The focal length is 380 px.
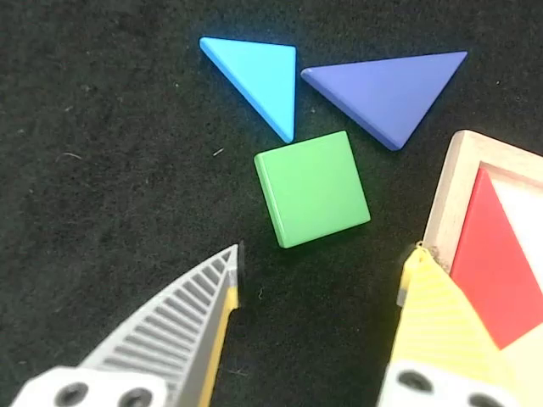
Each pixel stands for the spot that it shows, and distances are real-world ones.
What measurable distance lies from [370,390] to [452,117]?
114mm

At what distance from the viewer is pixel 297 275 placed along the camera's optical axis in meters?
0.147

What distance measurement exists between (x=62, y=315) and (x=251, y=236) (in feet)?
0.232

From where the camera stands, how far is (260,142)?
14.4 cm

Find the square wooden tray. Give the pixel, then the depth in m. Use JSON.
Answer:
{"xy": [449, 191], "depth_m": 0.151}

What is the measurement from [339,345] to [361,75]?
10.3 cm

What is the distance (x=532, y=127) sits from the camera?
0.162m

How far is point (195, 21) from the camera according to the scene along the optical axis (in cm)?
14.0

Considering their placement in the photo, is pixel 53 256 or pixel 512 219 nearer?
pixel 53 256

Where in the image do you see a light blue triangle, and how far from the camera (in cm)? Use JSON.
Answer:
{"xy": [259, 80], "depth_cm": 13.6}

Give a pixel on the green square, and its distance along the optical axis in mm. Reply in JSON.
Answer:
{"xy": [313, 189], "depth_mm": 139}

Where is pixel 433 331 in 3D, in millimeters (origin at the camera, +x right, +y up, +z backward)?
(40, -31, -92)

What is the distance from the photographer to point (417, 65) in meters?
0.146

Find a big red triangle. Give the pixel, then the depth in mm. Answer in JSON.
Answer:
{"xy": [502, 267], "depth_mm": 153}

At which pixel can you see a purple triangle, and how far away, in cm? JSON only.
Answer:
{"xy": [386, 89], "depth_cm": 14.4}

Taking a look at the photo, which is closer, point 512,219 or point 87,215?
point 87,215

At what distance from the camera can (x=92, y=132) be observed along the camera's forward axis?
0.135 meters

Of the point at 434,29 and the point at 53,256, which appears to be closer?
the point at 53,256

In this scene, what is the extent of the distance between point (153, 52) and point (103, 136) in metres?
0.035

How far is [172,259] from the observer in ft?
0.457

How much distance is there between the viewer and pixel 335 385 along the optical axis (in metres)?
0.150

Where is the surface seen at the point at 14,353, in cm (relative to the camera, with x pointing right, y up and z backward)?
(-8.5, -5.3, -13.1)
